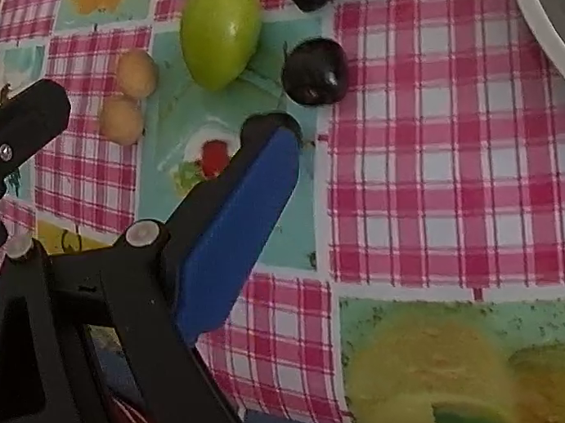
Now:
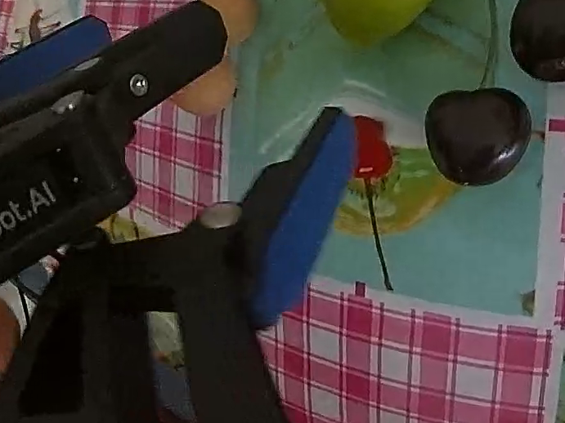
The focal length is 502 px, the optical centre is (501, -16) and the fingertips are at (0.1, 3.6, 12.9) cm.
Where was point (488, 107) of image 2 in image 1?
[272, 124]
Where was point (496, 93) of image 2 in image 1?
[278, 116]
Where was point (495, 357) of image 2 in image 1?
[298, 303]
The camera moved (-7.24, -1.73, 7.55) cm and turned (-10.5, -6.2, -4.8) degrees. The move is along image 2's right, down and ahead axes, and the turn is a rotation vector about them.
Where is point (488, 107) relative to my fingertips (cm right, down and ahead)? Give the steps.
Match in image 1: (272, 124)
Lens distortion: too large to triangulate
Depth ≈ 12.1 cm
Right of the camera = (x − centre x) × depth ÷ focal length = (488 − 501) × 12.1 ÷ 502 = -0.3 cm
Down from the camera = (y − centre y) × depth ÷ focal length = (107 − (-16)) × 12.1 ÷ 502 = 3.0 cm
From the fingertips = (right, down, depth) − fingertips = (-0.3, 3.0, 12.1) − (0.1, 3.6, 12.9) = (-0.4, -0.6, -0.8) cm
Would the fingertips close on that exact spot? yes
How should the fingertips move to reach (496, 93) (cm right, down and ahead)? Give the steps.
Match in image 1: (278, 116)
Lens distortion: too large to triangulate
Depth ≈ 12.5 cm
Right of the camera = (x − centre x) × depth ÷ focal length = (496 − 501) × 12.5 ÷ 502 = -0.1 cm
Down from the camera = (y − centre y) × depth ÷ focal length = (93 − (-16)) × 12.5 ÷ 502 = 2.7 cm
From the fingertips = (right, down, depth) − fingertips = (-0.1, 2.7, 12.5) − (0.1, 3.6, 12.9) = (-0.2, -0.9, -0.4) cm
Would the fingertips close on that exact spot? yes
